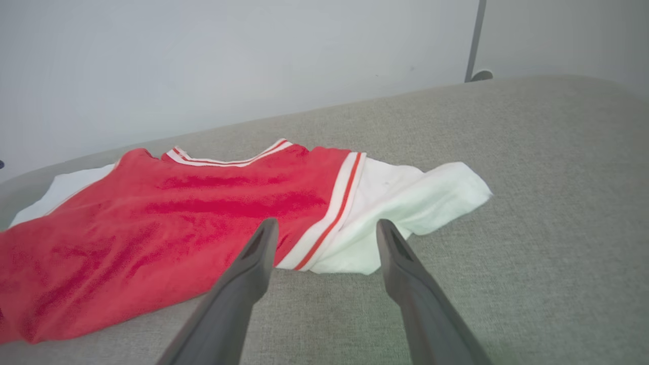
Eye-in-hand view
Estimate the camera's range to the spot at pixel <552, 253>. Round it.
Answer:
The spot at pixel <552, 253> sits about 16 cm away.
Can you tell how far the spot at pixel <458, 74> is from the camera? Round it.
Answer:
47 cm, roughly.
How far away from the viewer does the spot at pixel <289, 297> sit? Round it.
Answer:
I'd estimate 17 cm.
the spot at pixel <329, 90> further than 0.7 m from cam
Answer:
no
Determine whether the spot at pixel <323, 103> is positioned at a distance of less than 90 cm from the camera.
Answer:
yes
